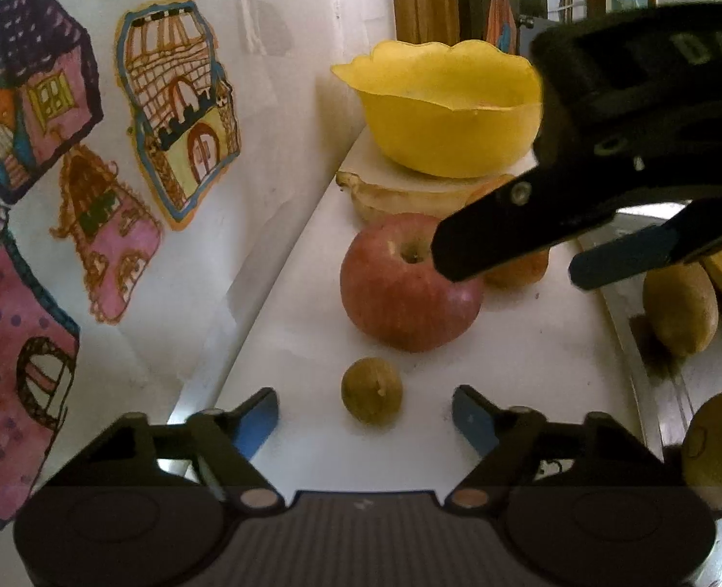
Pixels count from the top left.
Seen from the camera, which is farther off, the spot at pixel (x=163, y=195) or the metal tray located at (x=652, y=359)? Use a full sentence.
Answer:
In this photo, of the spot at pixel (x=163, y=195) and the metal tray located at (x=652, y=359), the more distant one is the metal tray located at (x=652, y=359).
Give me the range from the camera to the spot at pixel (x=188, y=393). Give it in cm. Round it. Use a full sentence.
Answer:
The estimated depth of the spot at pixel (x=188, y=393) from the camera is 15 cm.
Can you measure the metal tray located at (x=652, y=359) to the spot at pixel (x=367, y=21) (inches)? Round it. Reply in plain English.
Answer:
Straight-line distance, the metal tray located at (x=652, y=359) to the spot at pixel (x=367, y=21): 17 in.
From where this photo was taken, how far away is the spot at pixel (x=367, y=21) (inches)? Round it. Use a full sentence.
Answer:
The spot at pixel (x=367, y=21) lies at roughly 13 in from the camera.
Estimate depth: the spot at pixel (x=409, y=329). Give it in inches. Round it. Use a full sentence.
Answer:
The spot at pixel (x=409, y=329) is at a depth of 6 in.
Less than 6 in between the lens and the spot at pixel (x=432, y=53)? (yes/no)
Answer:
no
